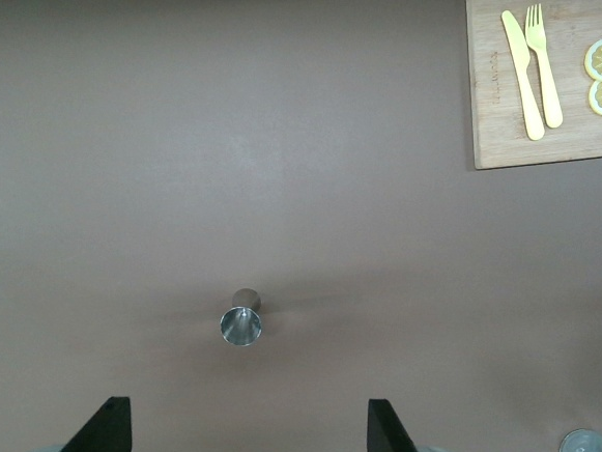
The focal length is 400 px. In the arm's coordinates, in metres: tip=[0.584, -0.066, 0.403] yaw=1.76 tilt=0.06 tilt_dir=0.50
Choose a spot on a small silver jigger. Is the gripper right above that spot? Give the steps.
Small silver jigger: pixel (239, 323)
Where the gripper would land: (264, 256)
Offset right in the image ≈ -0.029 m
Offset up in the image ≈ -0.064 m
Image right, in the arm's axes = (cos(yaw), sin(yaw)) = (cos(1.76), sin(1.76)) = (-0.188, 0.982)
Image up, in the arm's axes = (-sin(yaw), cos(yaw)) = (-0.982, -0.188)
Move = offset right × image right + offset up × image up = -0.029 × (-0.188, 0.982) + (-0.064) × (-0.982, -0.188) = (0.068, -0.016) m
Target = tip + move = (0.584, -0.066) + (0.068, -0.016) = (0.652, -0.082) m
Length of the move = √(0.068² + (-0.016)²) = 0.070 m
Lined up (within 0.02 m)? 0.070 ≥ 0.02, so no
